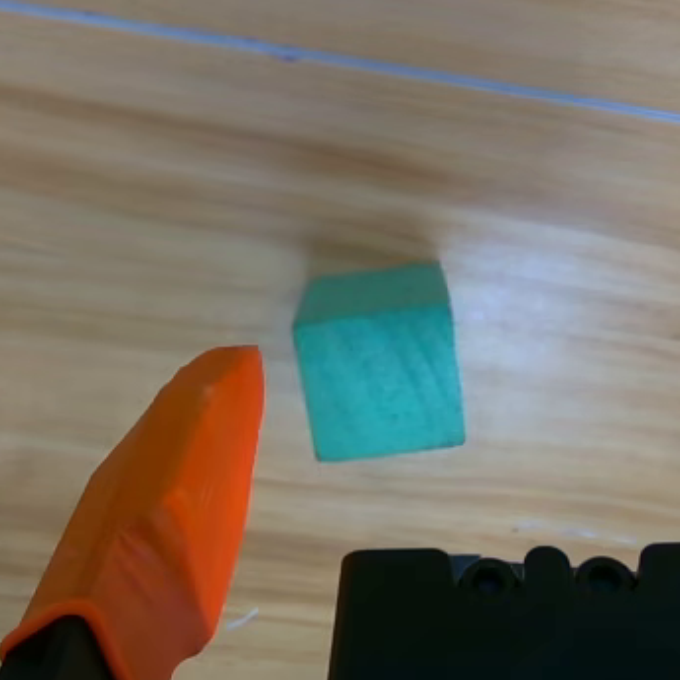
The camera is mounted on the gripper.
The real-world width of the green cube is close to 3.9 centimetres.
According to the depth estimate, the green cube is 19.7 centimetres from the camera.
